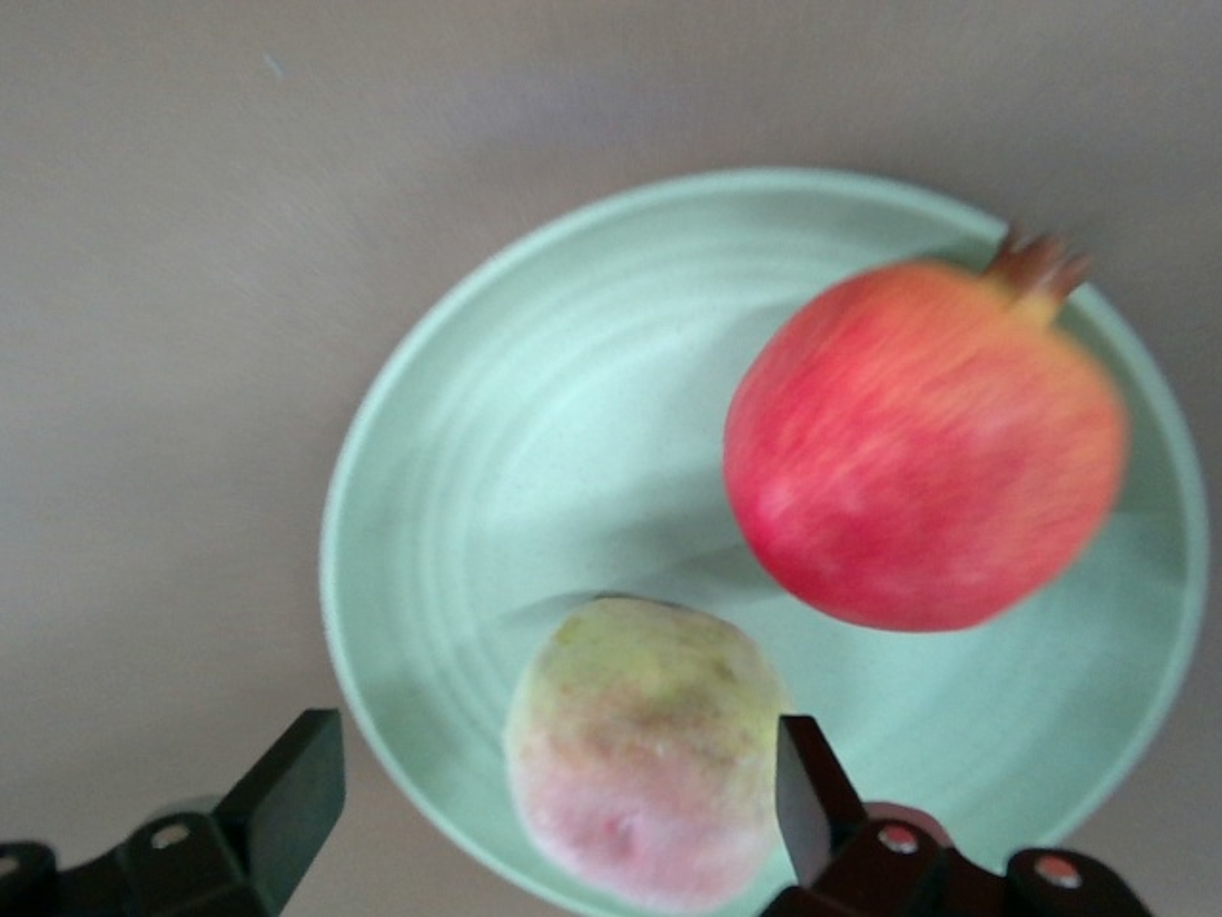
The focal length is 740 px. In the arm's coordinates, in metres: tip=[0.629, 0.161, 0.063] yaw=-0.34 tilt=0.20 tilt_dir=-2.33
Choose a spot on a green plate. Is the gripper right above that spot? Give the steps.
Green plate: pixel (527, 469)
Spot straight below the gripper: (569, 718)
Offset right in the image ≈ -0.019 m
Offset up in the image ≈ 0.041 m
Image right, in the arm's axes = (cos(yaw), sin(yaw)) = (cos(-0.34), sin(-0.34)) = (0.943, -0.333)
Image up, in the arm's axes = (-sin(yaw), cos(yaw)) = (0.333, 0.943)
Move = offset right × image right + offset up × image up = -0.019 × (0.943, -0.333) + 0.041 × (0.333, 0.943) = (-0.004, 0.045) m
New position = tip + move = (0.629, 0.161) + (-0.004, 0.045) = (0.625, 0.206) m
Distance to move = √((-0.004)² + 0.045²) = 0.045 m
Lined up (within 0.02 m)? 0.045 ≥ 0.02, so no
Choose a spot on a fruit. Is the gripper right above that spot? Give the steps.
Fruit: pixel (927, 440)
Spot straight below the gripper: (569, 718)
Offset right in the image ≈ 0.068 m
Offset up in the image ≈ 0.070 m
Image right, in the arm's axes = (cos(yaw), sin(yaw)) = (cos(-0.34), sin(-0.34)) = (0.943, -0.333)
Image up, in the arm's axes = (-sin(yaw), cos(yaw)) = (0.333, 0.943)
Move = offset right × image right + offset up × image up = 0.068 × (0.943, -0.333) + 0.070 × (0.333, 0.943) = (0.087, 0.043) m
New position = tip + move = (0.629, 0.161) + (0.087, 0.043) = (0.716, 0.204) m
Distance to move = √(0.087² + 0.043²) = 0.097 m
Lined up (within 0.02 m)? 0.097 ≥ 0.02, so no
